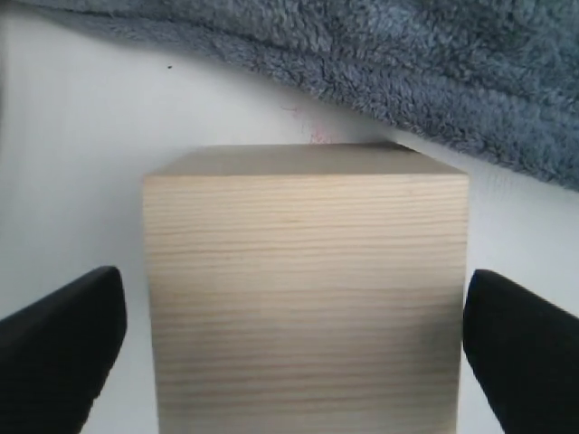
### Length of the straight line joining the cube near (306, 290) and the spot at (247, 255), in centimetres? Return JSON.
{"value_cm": 1.7}

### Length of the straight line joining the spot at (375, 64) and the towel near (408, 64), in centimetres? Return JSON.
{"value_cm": 1.0}

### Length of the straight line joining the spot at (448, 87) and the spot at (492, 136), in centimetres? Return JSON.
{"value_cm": 2.0}

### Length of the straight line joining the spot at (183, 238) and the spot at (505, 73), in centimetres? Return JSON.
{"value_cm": 10.0}

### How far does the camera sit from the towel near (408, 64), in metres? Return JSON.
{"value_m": 0.134}

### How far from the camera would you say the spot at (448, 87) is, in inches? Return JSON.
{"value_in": 5.3}

